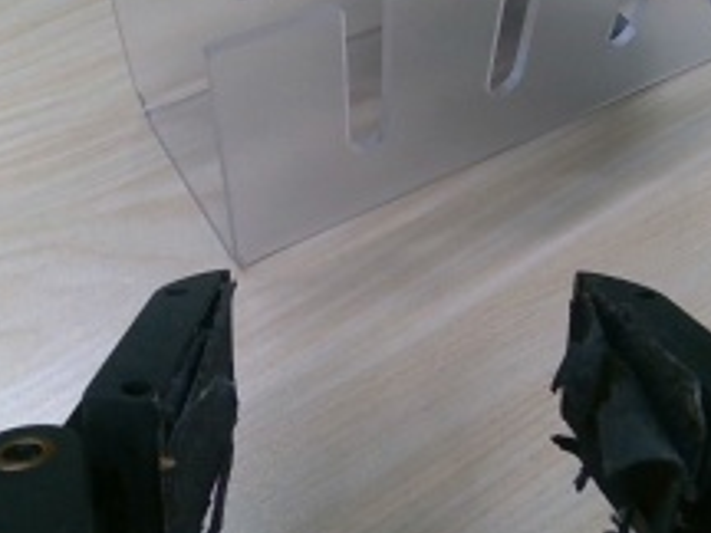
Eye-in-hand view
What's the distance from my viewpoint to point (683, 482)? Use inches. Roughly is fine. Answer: About 3 inches.
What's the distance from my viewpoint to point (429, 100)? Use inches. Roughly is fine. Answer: About 7 inches.
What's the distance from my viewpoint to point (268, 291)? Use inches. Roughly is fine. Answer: About 7 inches.
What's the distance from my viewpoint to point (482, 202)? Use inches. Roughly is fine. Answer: About 8 inches.
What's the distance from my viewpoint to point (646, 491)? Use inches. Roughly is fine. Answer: About 3 inches.
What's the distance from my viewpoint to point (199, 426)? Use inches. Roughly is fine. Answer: About 3 inches.
